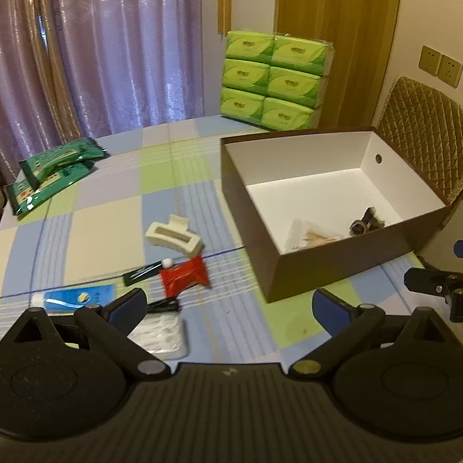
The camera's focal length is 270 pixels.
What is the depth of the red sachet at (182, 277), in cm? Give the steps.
Real size ≈ 6.8 cm
Edges: (162, 284), (207, 269)
Size in pixels = sqrt((207 - 162)^2 + (284 - 269)^2) = 47 px
Depth = focal length * real size / size in pixels = 270 * 6.8 / 47 = 39.1 cm
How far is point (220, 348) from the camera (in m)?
0.318
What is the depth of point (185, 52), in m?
1.214
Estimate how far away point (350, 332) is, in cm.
7.5
